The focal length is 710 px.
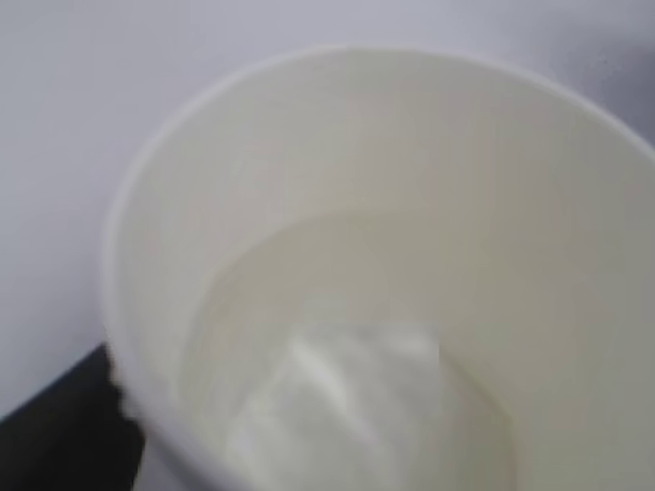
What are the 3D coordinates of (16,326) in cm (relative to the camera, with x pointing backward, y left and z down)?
(-17.2, 7.2, 1.9)

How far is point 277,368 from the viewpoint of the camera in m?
0.156

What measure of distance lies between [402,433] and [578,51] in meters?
0.175

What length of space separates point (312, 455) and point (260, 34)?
0.532ft

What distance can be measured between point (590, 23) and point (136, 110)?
17.6cm

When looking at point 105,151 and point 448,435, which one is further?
point 105,151

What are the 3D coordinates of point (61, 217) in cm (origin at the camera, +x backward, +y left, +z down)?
(-19.3, 7.1, -0.8)

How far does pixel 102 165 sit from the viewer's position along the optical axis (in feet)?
0.678

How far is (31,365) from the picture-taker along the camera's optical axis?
165 mm

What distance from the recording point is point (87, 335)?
0.170 m

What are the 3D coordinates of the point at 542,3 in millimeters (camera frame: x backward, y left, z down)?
(-281, -87, -98)

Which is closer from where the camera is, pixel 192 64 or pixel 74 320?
pixel 74 320

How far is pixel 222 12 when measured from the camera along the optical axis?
26.4cm

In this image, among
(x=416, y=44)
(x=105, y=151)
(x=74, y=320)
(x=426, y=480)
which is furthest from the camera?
(x=416, y=44)

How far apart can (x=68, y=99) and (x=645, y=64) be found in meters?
0.202

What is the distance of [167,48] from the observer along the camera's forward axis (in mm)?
247

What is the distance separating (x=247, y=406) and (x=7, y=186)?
0.327 feet

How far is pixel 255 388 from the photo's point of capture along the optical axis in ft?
0.504

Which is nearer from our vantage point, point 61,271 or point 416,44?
point 61,271

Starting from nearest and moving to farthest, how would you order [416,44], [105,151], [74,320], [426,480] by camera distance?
[426,480] → [74,320] → [105,151] → [416,44]

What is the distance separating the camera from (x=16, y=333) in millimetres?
171

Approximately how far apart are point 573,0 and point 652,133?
0.274 ft

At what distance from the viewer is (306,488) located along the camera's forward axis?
0.145 meters
